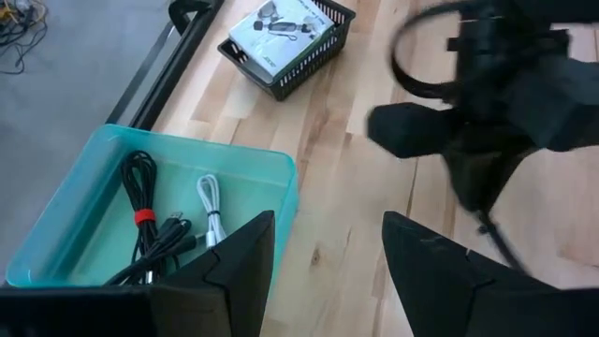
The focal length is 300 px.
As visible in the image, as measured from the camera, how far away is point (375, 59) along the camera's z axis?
0.44m

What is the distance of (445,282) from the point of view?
6.7cm

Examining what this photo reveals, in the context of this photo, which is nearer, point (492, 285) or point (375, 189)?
point (492, 285)

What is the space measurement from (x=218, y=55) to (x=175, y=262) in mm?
331

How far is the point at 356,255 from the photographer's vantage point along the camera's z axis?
31.7 centimetres

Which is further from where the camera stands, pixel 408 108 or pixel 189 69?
pixel 189 69

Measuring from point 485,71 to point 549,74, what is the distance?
0.124 feet

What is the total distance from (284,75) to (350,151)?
132 mm

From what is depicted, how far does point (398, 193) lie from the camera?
342mm

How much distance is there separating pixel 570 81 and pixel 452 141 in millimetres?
75

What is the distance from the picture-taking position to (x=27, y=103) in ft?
6.12

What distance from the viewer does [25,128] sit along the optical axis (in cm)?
176.7

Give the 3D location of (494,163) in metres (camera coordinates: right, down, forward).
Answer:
(0.164, -0.007, 0.256)

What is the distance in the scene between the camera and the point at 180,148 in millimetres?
361

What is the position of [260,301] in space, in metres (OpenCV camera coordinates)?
(-0.011, 0.036, 0.083)

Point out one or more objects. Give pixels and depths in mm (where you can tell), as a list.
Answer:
- white cable (211, 202)
- red band (140, 220)
- bin (94, 178): 354 mm

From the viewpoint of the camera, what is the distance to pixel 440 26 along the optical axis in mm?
448

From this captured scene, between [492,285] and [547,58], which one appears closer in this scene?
[492,285]
